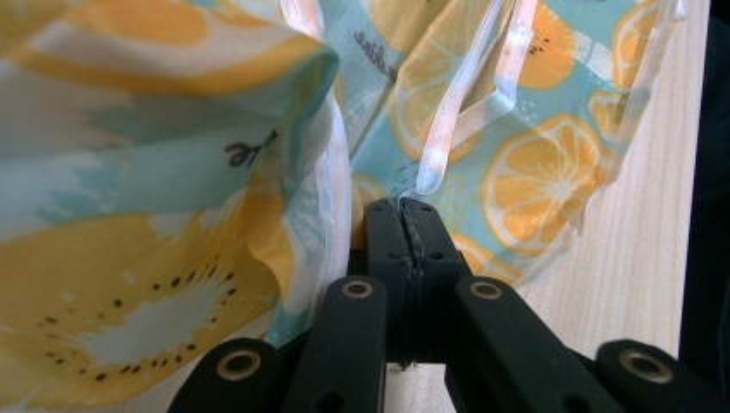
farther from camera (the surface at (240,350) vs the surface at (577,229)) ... surface at (577,229)
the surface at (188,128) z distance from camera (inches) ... 2
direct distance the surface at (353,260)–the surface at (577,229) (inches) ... 3
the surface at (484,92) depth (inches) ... 4
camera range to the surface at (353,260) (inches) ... 3
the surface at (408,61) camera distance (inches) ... 4
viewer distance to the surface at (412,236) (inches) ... 3
